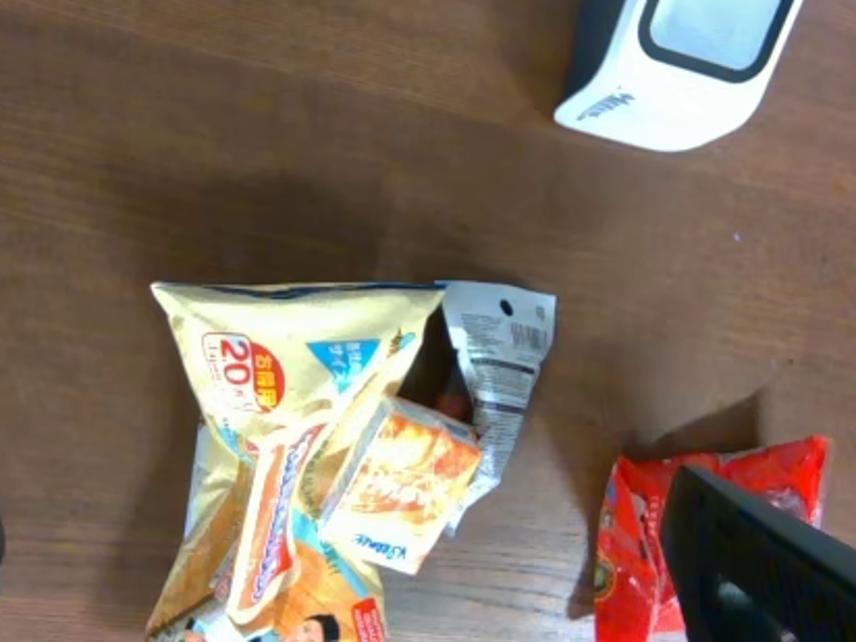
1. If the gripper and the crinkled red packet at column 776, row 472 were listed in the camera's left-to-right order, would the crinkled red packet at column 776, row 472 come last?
yes
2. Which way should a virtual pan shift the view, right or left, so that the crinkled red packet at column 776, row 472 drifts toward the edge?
left
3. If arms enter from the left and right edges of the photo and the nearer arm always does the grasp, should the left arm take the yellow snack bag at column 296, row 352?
yes
